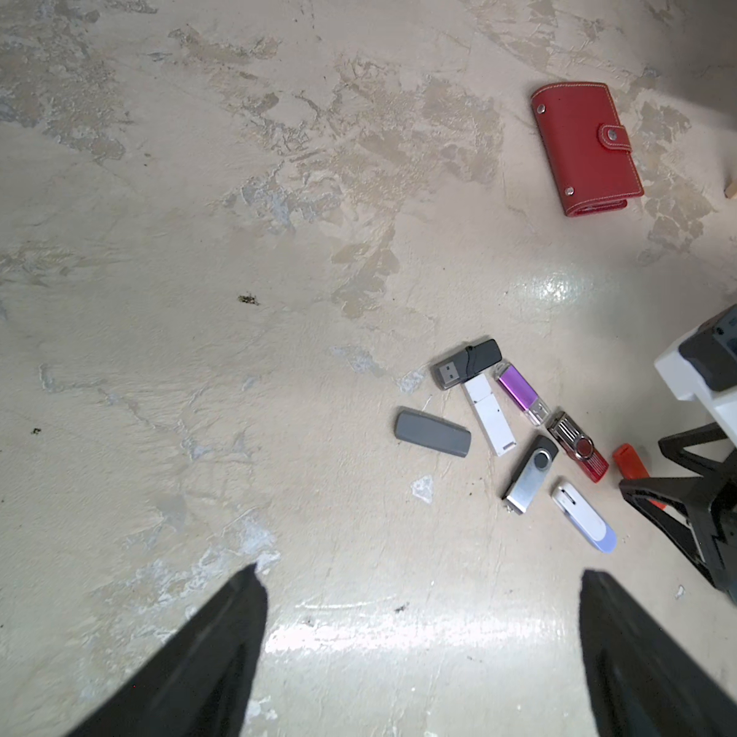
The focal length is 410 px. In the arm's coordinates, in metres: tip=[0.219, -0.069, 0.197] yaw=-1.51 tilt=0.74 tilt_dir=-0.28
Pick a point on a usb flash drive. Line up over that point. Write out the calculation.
Usb flash drive: at (508, 377)
Where the gripper would land: (346, 505)
Error right in the picture ≈ 0.115 m
Error up in the picture ≈ 0.084 m
Picture right, in the arm's axes = (cos(yaw), sin(yaw)) = (cos(-1.51), sin(-1.51)) = (0.061, -0.998)
Picture up, in the arm's axes = (-sin(yaw), cos(yaw)) = (0.998, 0.061)
Move = error right · picture right + error up · picture up = 0.115 · (0.061, -0.998) + 0.084 · (0.998, 0.061) = (0.091, -0.110) m
Goal = tip + move = (0.219, -0.069) + (0.091, -0.110) = (0.310, -0.179) m
Length of the move = √(0.091² + (-0.110)²) = 0.143 m
Lined up to begin with (within 0.02 m)? 0.143 ≥ 0.02, so no
